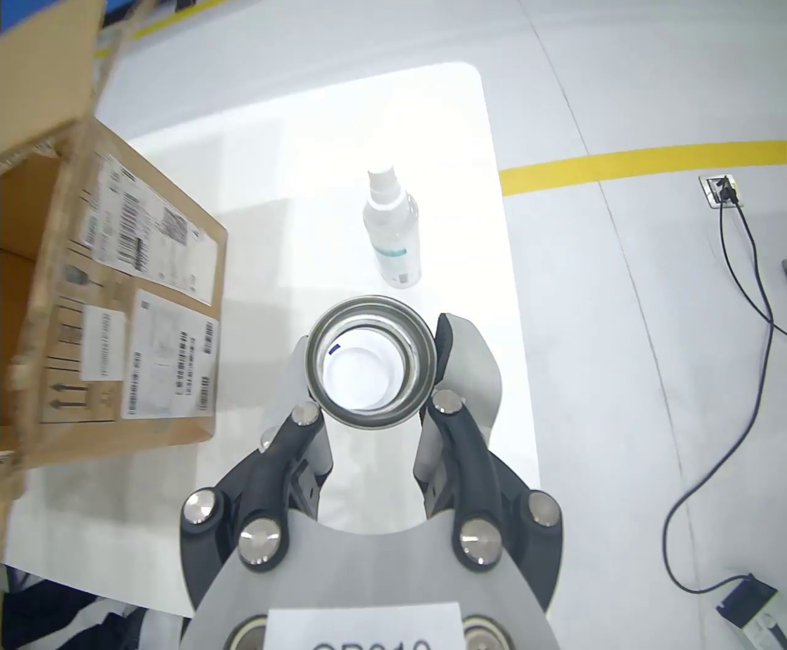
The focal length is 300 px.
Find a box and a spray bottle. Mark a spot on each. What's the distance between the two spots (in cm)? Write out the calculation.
Box: pixel (124, 296), depth ~ 21.5 cm
Spray bottle: pixel (393, 234), depth ~ 20.5 cm
Gap across the image ~ 20.3 cm
Depth gap = 21.5 - 20.5 = 1.0 cm
Distance = sqrt(gap across the image**2 + depth gap**2) = sqrt(20.3**2 + 1.0**2) = 20.3 cm
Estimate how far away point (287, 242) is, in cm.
32.2
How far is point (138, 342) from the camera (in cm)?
22.3
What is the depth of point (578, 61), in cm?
101.9
